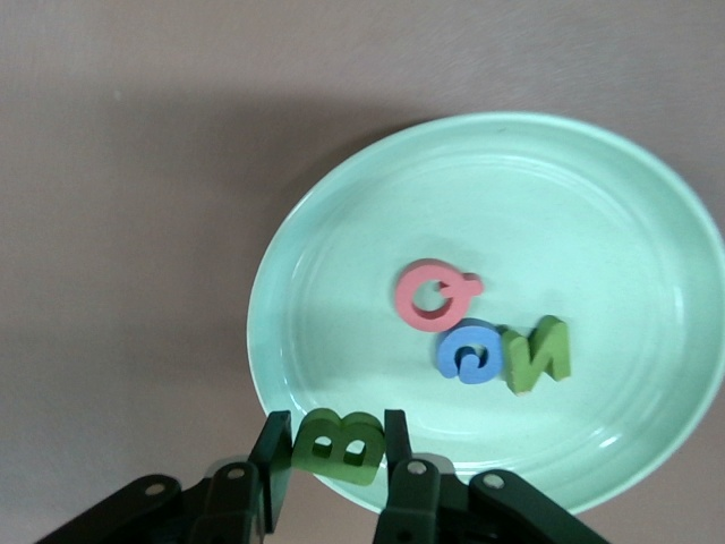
Question: What's the camera depth reading for the pale mint plate seen at (634, 204)?
Answer: About 172 mm.

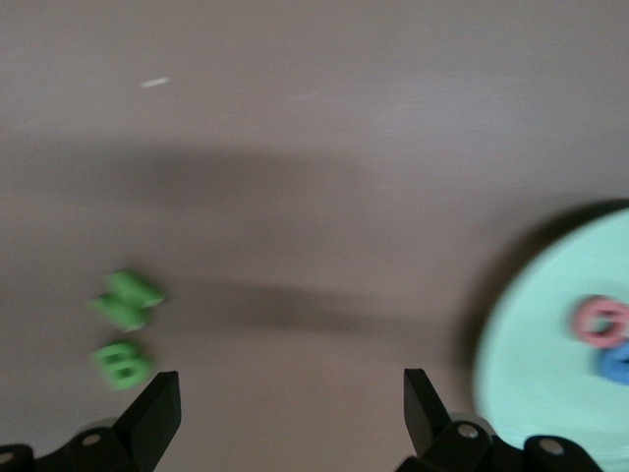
Question: What's the camera depth reading for the red letter seen at (601, 321)?
Answer: About 236 mm.

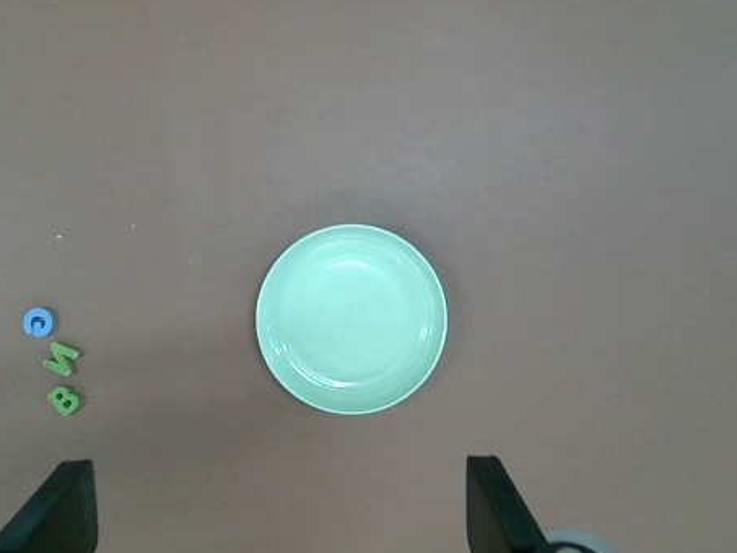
Question: What's the camera depth reading for the mint plate seen at (352, 316)?
Answer: About 676 mm.

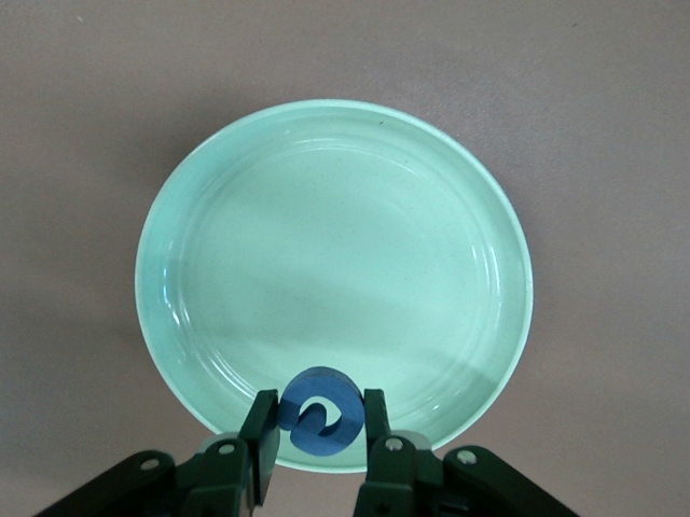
Question: What's the camera depth reading for the dark blue rounded letter seen at (318, 414)?
Answer: About 150 mm.

